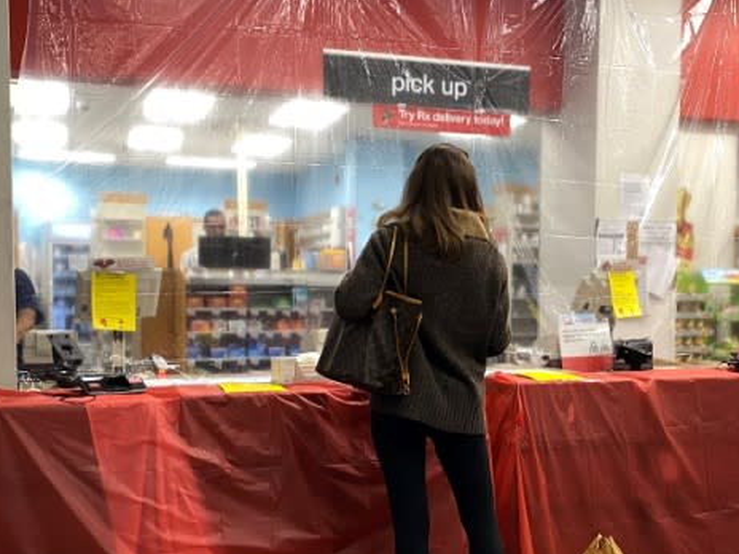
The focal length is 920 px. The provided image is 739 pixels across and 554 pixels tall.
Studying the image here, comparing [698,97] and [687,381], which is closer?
[687,381]

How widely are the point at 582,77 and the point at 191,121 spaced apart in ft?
5.09

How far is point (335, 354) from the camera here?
2.54 metres

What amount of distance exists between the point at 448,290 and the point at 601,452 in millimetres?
945

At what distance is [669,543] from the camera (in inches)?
122

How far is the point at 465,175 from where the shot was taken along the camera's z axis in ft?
8.38

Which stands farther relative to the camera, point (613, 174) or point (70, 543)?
point (613, 174)

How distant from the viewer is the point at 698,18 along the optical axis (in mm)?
3876

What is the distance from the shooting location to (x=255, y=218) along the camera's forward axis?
3362 millimetres

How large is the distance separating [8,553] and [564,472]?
1673mm

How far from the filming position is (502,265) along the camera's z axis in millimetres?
2630

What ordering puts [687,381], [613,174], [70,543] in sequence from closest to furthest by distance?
[70,543] → [687,381] → [613,174]

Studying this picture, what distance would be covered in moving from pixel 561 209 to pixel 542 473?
1.15 metres

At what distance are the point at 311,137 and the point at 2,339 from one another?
1.26m

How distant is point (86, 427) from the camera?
104 inches

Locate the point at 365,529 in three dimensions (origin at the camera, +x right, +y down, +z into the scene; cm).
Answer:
(-1, 78, 287)

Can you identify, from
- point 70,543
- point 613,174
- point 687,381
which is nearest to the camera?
point 70,543

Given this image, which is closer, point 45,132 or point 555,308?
point 45,132

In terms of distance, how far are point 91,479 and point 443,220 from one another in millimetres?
1218

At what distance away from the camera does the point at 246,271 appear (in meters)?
3.39

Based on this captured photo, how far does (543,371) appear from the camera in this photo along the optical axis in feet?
10.7

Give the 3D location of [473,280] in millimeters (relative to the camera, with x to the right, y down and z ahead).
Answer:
(290, 11, 2543)

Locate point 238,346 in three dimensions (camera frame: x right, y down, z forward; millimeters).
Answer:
(-478, 255, 3445)
